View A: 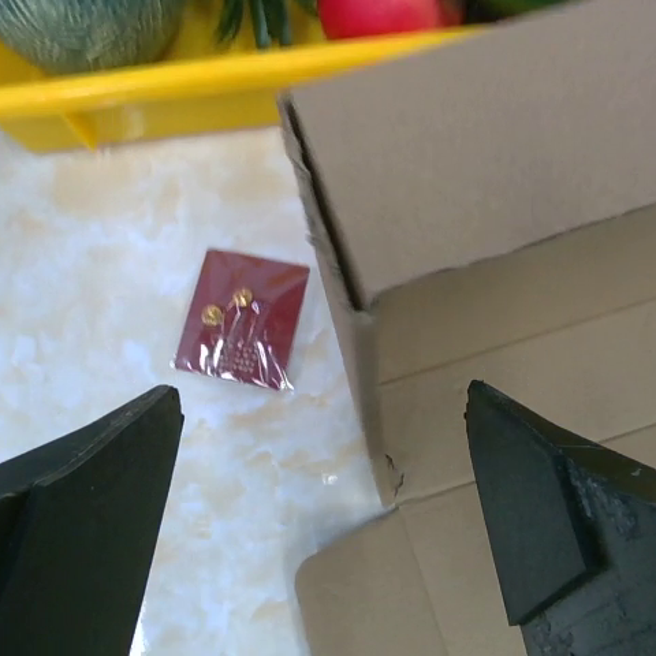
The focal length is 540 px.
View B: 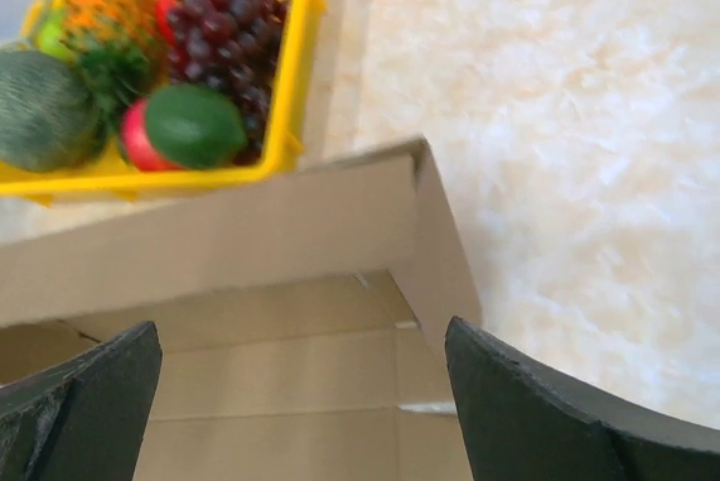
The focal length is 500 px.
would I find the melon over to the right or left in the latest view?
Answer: Left
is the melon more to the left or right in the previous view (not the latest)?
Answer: Left
